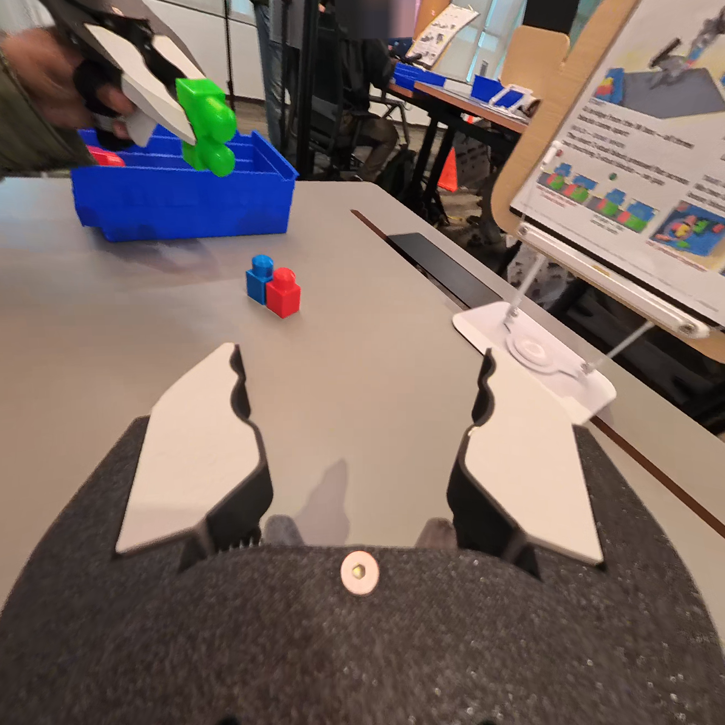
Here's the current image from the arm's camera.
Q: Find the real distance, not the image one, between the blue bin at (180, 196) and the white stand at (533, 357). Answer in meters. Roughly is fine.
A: About 0.56 meters.
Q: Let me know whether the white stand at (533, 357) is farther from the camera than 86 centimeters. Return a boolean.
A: False
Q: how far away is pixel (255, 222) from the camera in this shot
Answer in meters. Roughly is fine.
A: About 0.51 meters.
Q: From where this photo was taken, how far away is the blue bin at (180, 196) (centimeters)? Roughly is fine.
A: About 42 centimeters.
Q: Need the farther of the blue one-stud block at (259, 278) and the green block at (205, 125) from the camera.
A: The blue one-stud block.
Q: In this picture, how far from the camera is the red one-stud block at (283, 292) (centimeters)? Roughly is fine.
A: About 38 centimeters.
